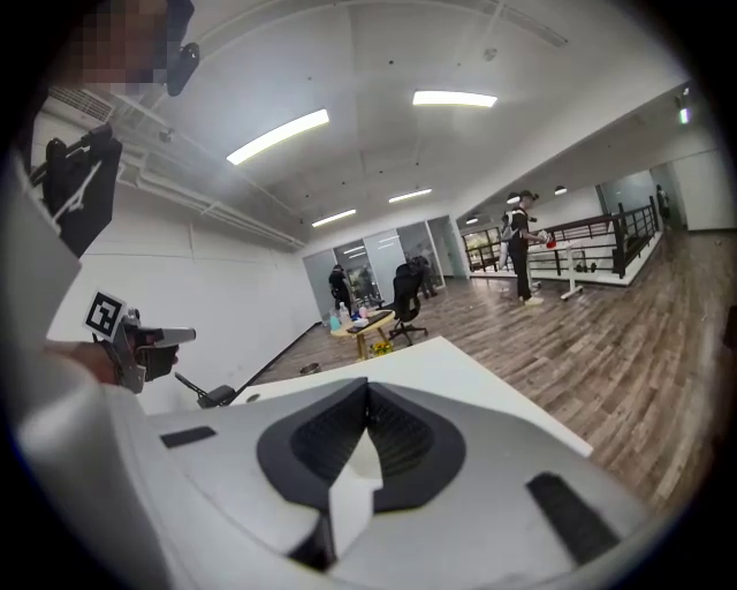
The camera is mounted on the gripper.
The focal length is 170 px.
the spot at pixel (x=323, y=212) depth value: 5.4 m.
measured depth of the spot at pixel (x=297, y=319): 4.6 m.
the spot at pixel (x=274, y=188) to the spot at pixel (x=352, y=346) straight line: 3.9 m.
depth to the spot at pixel (x=352, y=346): 2.9 m.
